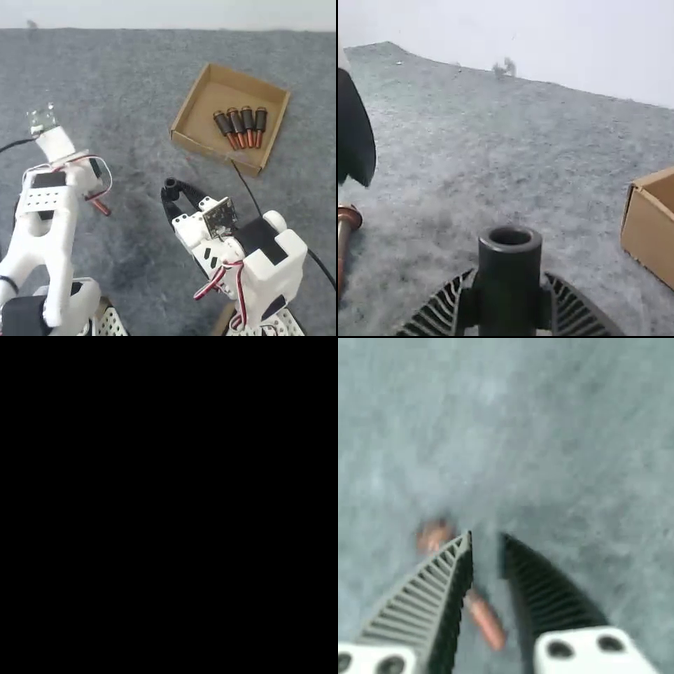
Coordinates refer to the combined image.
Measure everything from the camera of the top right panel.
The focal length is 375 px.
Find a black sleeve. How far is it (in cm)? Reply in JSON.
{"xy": [508, 283], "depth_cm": 11.0}
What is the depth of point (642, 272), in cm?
19.6
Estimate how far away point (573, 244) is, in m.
0.214
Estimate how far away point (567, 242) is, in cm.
21.6
